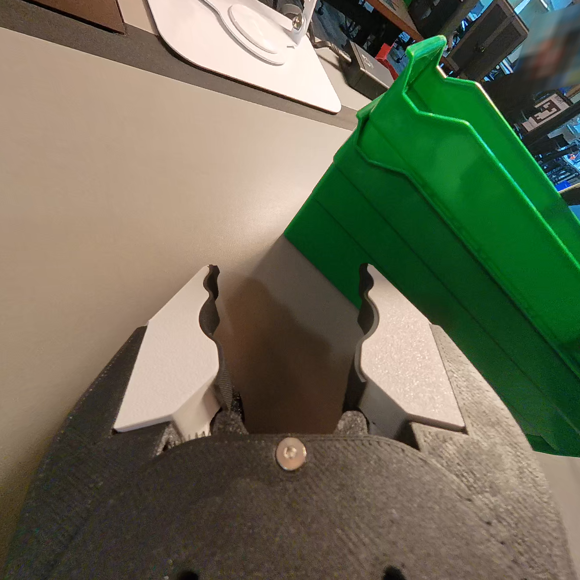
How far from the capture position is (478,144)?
0.325ft

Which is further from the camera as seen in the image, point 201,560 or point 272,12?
point 272,12

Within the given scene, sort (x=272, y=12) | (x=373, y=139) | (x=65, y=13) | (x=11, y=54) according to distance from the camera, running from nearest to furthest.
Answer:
(x=373, y=139), (x=11, y=54), (x=65, y=13), (x=272, y=12)

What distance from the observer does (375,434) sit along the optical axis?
0.07 m

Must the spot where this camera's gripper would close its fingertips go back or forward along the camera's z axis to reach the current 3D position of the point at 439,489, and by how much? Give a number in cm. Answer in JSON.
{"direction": "back", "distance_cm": 10.7}

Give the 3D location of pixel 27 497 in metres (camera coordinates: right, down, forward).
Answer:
(-0.086, 0.068, 0.079)

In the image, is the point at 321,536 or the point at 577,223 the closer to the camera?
the point at 321,536

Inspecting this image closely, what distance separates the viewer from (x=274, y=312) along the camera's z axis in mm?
171

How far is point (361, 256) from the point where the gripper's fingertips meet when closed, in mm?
52

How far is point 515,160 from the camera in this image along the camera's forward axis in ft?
0.53

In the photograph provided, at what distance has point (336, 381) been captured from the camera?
0.579 feet

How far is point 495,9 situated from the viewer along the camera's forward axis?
3.912 feet

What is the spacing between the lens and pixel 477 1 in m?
0.43

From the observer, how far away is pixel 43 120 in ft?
0.45

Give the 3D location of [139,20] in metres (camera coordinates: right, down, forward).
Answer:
(-0.125, -0.224, 0.202)

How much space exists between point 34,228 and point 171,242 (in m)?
0.06

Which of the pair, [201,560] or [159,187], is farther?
[159,187]

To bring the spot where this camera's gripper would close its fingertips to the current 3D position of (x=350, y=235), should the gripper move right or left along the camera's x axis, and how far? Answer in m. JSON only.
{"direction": "right", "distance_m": 0.040}

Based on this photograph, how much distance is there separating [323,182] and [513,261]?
0.351ft

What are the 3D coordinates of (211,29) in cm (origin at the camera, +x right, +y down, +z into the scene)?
(-7.9, -26.1, 24.3)

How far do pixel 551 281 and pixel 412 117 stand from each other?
103 mm

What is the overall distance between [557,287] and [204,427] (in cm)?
16.6

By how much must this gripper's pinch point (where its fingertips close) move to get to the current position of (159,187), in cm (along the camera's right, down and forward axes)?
(-8.6, -5.1, 0.7)

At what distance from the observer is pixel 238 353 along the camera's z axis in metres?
0.15

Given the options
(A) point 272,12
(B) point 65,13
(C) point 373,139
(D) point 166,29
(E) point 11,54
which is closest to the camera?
(C) point 373,139

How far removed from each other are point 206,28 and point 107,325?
30.0 cm

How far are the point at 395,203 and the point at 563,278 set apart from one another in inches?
3.31
